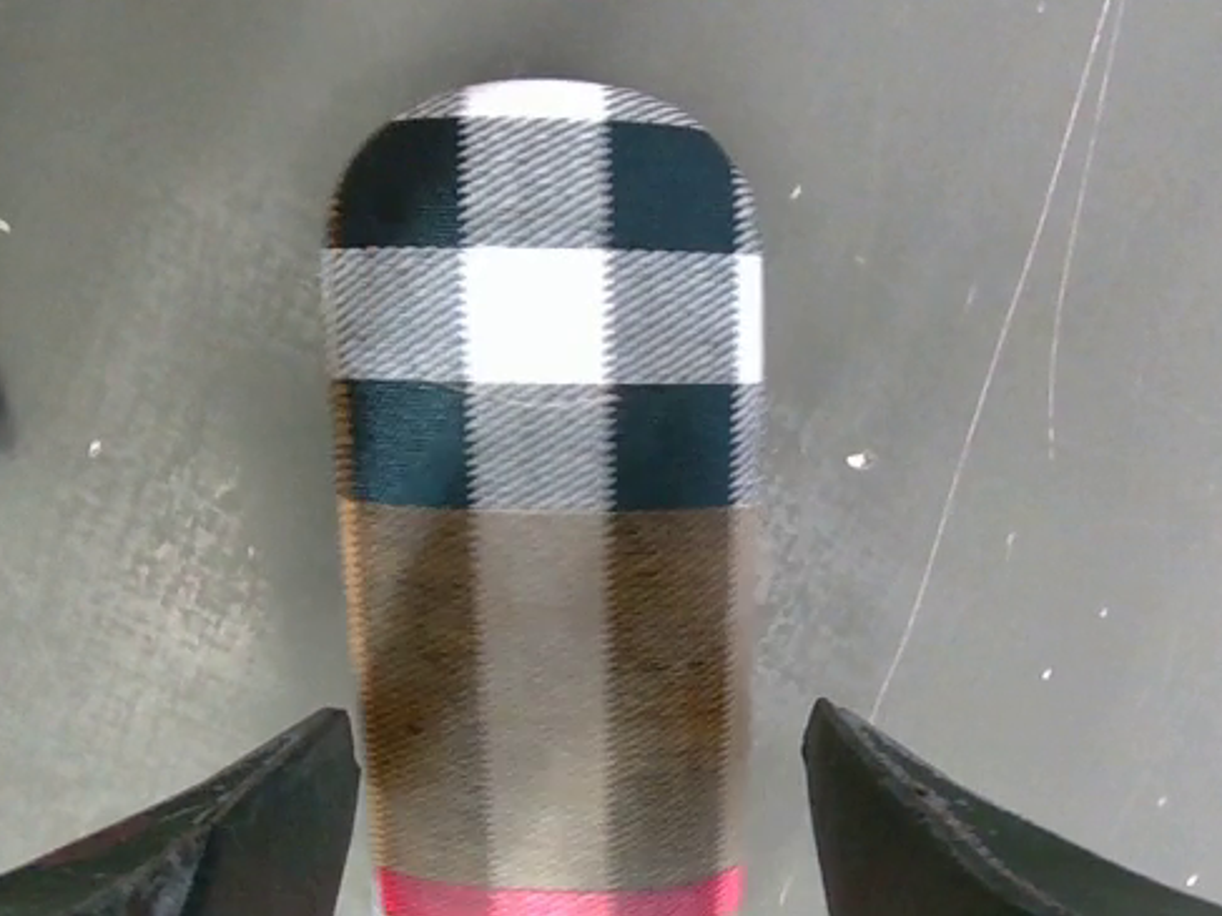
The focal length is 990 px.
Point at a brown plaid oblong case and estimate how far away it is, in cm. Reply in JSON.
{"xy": [543, 264], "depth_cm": 12.6}
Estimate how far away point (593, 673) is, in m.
0.142
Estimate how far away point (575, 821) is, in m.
0.149
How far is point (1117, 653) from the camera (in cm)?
20.2
